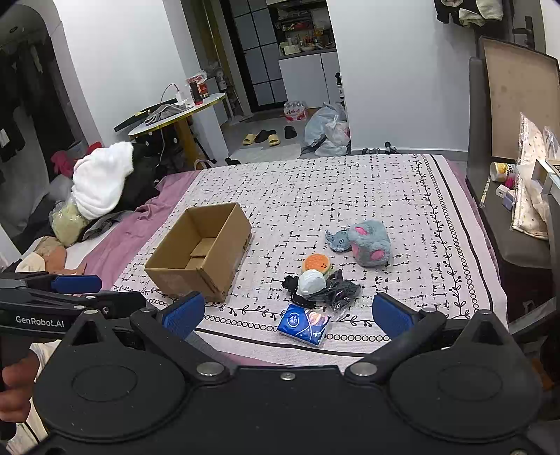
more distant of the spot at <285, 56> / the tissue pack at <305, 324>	The spot at <285, 56>
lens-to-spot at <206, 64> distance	9 feet
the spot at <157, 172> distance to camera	4 feet
